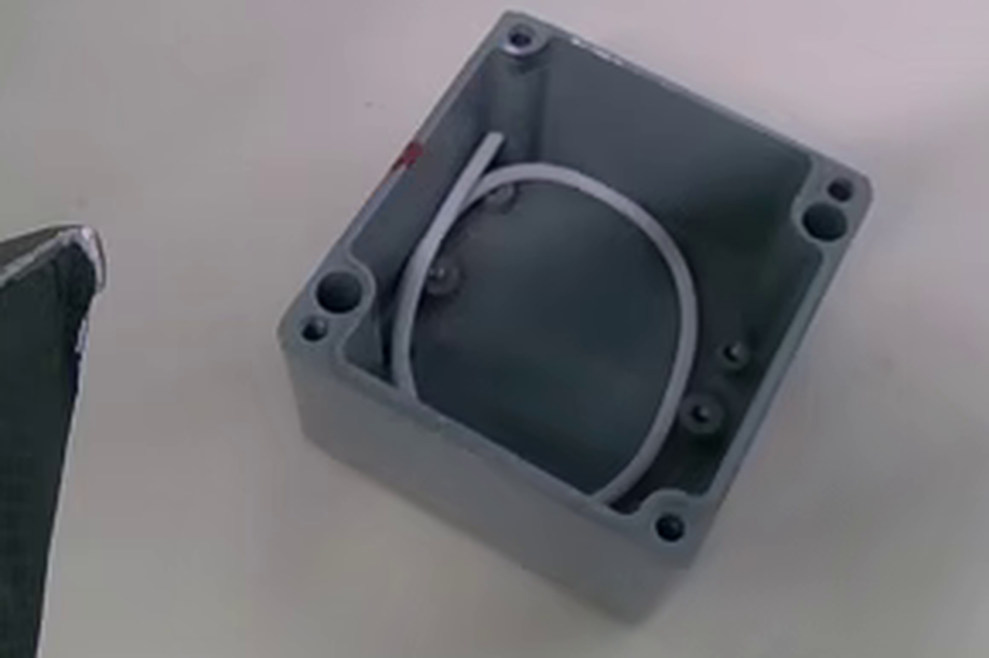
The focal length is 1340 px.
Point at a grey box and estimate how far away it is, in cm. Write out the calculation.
Pixel: (543, 352)
Endpoints: (446, 515), (676, 89)
Size in the image = √((676 − 446)² + (515 − 89)²) = 484 px
True size ≈ 8.3 cm
Distance = focal length × true size ÷ size in the image = 1340 × 8.3 ÷ 484 = 23.0 cm
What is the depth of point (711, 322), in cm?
25.2
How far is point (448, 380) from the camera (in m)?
0.248
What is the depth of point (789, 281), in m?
0.227
